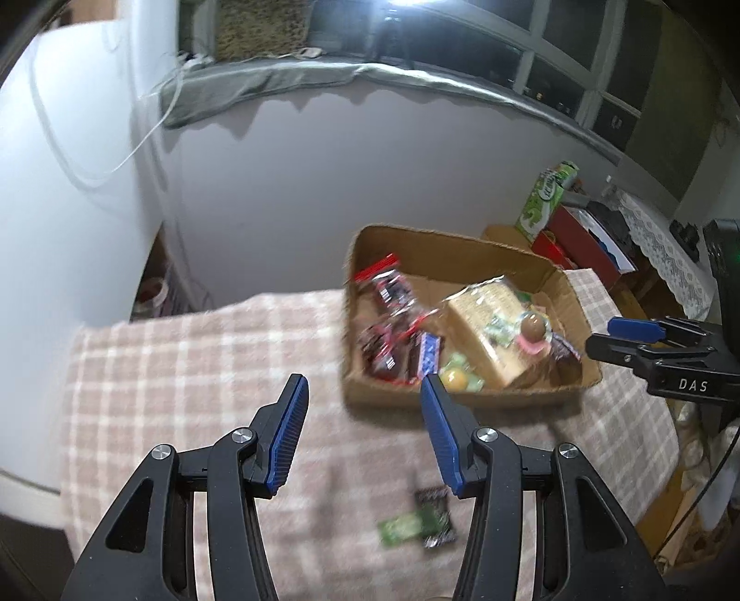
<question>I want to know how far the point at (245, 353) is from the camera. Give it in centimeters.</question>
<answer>Around 24.5 cm</answer>
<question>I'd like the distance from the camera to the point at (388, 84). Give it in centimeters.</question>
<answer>Around 45.3 cm</answer>
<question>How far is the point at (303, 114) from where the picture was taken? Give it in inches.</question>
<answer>Around 18.6 in</answer>
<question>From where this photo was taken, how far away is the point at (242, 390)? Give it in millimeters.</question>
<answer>Around 224 mm</answer>
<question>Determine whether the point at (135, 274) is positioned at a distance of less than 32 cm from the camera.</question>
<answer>No</answer>
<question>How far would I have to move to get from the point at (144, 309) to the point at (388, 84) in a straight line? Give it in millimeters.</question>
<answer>Around 728 mm</answer>
